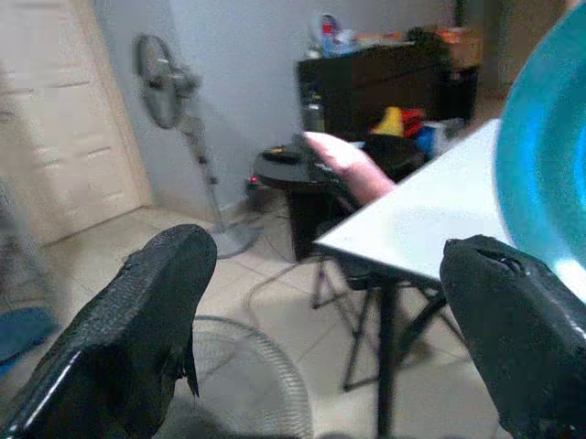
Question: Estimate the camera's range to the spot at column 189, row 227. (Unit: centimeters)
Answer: 8.8 centimeters

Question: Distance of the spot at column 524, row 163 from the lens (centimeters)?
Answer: 21.9 centimeters

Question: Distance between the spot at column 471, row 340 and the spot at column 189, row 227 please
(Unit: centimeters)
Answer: 7.1 centimeters

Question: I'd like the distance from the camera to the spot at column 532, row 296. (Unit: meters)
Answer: 0.066 meters

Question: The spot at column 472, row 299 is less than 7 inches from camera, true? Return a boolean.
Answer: true

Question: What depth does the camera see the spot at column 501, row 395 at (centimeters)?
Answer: 7.6 centimeters

